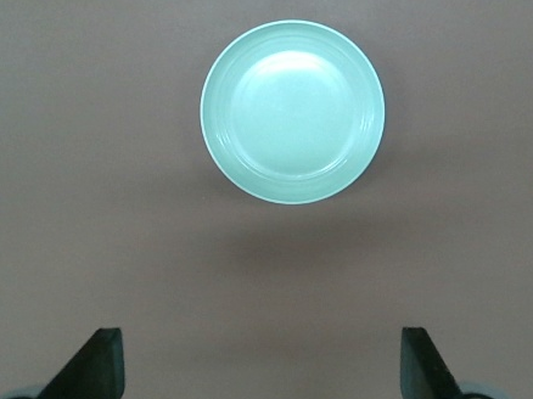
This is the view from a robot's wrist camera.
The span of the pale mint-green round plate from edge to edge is 19.6 centimeters.
